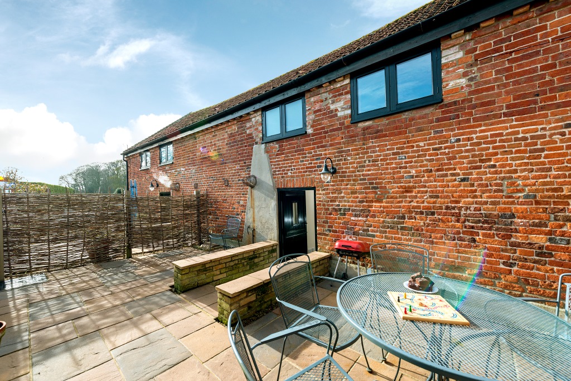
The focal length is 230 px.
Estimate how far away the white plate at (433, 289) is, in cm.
208.5
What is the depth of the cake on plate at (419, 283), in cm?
204.3
